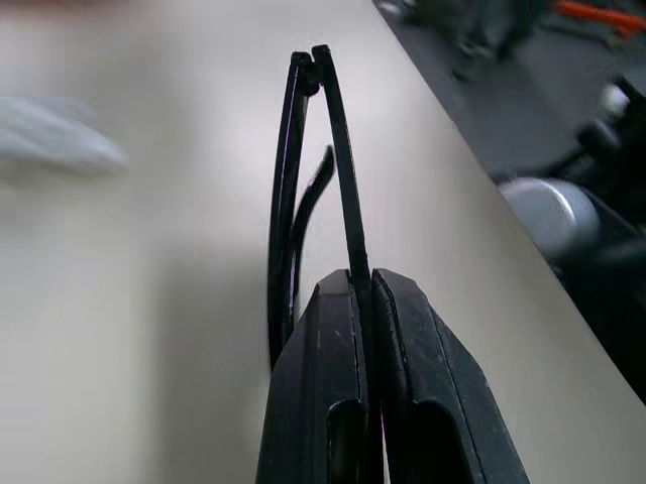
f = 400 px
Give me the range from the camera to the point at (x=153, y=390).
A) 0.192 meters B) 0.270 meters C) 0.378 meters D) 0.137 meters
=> D
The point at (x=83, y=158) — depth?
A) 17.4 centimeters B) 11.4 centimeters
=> A
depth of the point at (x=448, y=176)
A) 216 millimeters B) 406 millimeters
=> A
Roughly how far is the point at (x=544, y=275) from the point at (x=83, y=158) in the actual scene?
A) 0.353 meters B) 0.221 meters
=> B
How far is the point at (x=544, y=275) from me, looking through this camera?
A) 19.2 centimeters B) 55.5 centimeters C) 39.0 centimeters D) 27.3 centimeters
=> A
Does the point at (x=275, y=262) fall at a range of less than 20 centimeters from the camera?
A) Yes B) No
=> A
